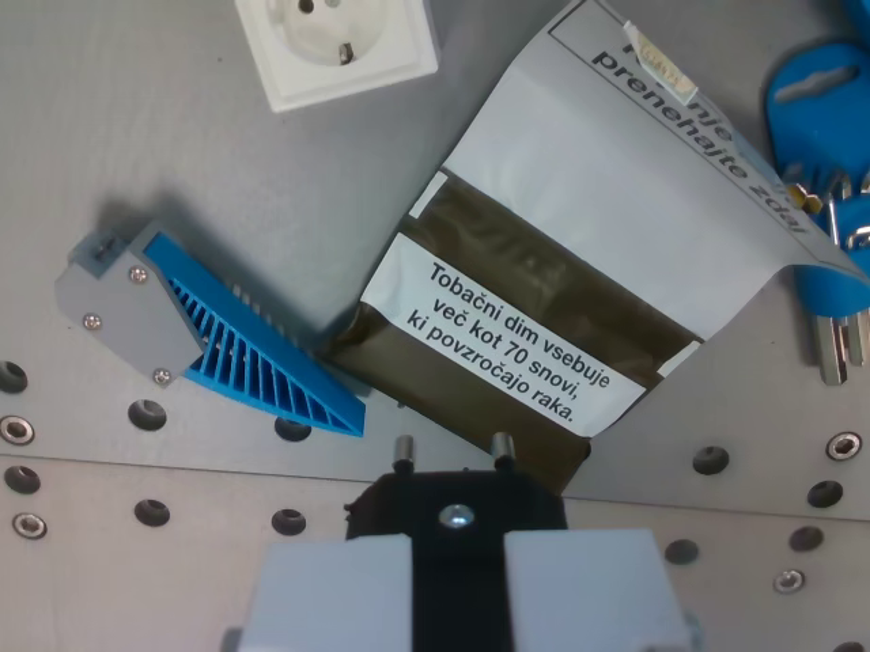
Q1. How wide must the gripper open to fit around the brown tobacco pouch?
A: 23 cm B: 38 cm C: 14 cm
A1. C

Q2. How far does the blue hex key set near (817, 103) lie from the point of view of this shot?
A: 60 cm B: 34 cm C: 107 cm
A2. B

